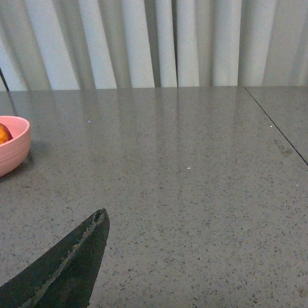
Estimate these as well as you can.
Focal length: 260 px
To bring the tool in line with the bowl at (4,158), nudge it left.
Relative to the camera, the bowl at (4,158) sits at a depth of 12 inches.
